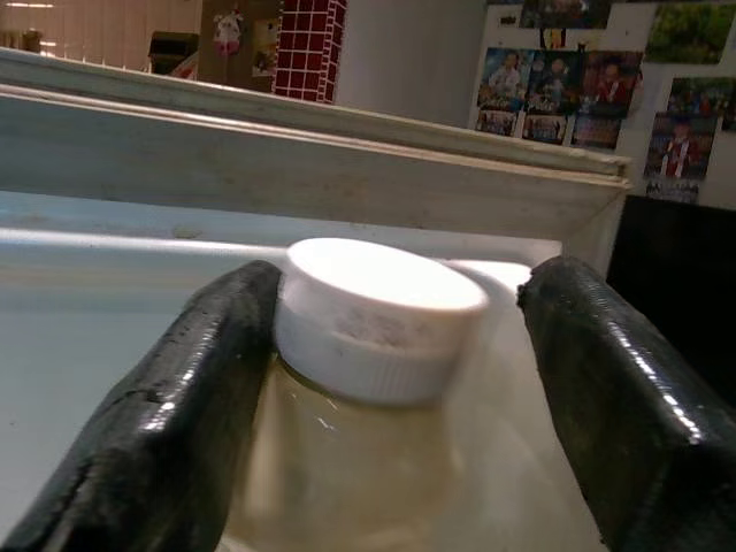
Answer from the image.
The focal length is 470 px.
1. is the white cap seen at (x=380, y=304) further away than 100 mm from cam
no
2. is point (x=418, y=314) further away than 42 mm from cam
yes
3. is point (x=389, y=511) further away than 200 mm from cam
no
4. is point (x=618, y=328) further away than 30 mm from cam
yes
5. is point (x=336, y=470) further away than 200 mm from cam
no
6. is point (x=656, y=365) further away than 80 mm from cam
no
